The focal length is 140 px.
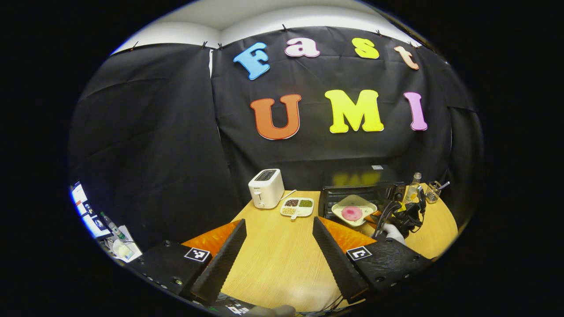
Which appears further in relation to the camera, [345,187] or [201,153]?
[201,153]

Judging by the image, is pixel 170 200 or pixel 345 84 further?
pixel 345 84

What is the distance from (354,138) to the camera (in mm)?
682

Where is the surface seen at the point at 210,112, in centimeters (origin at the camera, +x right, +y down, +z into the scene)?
(-41.9, -33.2, 71.7)

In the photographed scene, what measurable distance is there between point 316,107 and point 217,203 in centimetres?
85.5

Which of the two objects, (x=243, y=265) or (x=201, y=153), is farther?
(x=201, y=153)

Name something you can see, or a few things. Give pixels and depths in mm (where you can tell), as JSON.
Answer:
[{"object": "small white divided dish", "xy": [297, 207], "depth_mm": 579}, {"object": "clear bottle", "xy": [413, 189]}, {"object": "black electric oven", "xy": [359, 193]}, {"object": "white toaster", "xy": [266, 188], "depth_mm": 577}, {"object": "plate", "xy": [354, 210], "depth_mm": 431}, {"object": "small wire holder", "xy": [432, 192]}]

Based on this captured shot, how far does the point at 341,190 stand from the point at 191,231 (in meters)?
0.798

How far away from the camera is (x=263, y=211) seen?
0.598 meters

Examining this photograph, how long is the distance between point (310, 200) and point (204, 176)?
58.4cm

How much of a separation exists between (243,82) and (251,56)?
0.227 m

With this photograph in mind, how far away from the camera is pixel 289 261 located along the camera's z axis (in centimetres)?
32.2

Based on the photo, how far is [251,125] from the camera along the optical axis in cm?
79.8

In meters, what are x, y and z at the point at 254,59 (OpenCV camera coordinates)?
(-0.166, -0.741, 0.664)

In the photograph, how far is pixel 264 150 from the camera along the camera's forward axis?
0.823 metres

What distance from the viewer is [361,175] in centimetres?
46.3

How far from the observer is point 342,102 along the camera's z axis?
649mm

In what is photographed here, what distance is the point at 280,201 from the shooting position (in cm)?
66.5
